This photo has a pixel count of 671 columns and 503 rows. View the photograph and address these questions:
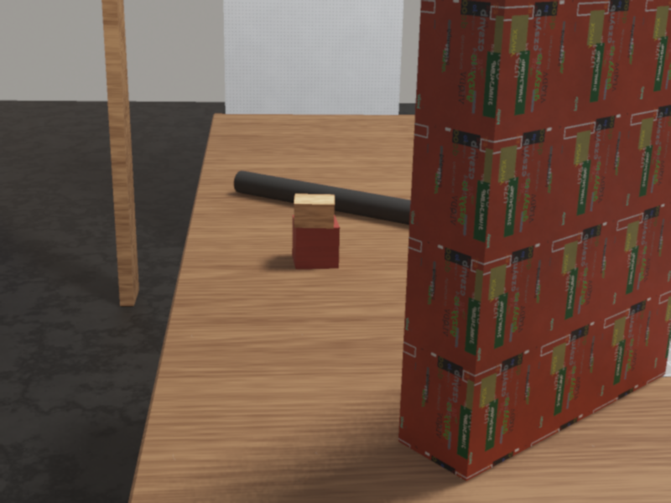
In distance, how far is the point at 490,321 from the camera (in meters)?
0.463

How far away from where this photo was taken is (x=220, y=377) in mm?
596

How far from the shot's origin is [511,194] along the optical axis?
0.446 meters

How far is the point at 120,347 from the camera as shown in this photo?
212.3 cm

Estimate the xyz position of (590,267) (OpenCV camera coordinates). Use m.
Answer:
(0.143, 0.009, 0.512)

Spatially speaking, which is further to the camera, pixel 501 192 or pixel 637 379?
pixel 637 379

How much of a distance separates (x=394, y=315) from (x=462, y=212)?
10.17 inches

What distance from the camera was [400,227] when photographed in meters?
0.908

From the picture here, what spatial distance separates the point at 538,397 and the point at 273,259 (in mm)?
351

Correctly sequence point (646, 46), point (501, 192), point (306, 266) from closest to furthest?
point (501, 192), point (646, 46), point (306, 266)

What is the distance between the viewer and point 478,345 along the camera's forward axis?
0.462 meters

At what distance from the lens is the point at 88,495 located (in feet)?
5.154

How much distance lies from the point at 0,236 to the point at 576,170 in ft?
8.691

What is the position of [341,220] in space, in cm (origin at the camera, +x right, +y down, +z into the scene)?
(0.6, -3.1, 92.4)

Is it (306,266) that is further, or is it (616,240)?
(306,266)

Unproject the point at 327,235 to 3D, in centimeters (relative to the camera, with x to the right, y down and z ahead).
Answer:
(-0.7, -1.4, 78.2)

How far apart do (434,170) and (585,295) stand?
0.127 metres

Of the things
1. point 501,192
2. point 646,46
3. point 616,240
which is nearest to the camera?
point 501,192

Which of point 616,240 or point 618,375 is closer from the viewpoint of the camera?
point 616,240

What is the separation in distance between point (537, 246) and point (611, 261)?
0.077m

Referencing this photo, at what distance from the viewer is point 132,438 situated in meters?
1.749

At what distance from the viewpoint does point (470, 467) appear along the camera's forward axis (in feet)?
1.597

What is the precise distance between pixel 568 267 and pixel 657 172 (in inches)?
3.56
